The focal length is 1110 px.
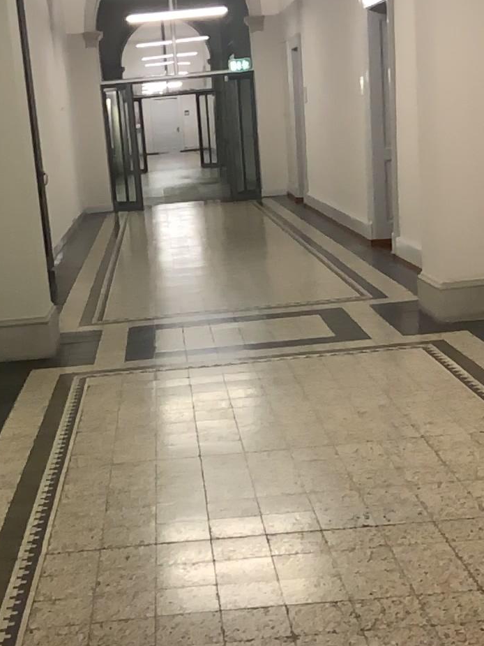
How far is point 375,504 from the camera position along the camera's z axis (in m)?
4.20

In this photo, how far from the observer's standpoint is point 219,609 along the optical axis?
3394 mm

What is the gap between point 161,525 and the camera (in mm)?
4123

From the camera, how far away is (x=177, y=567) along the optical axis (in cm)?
373
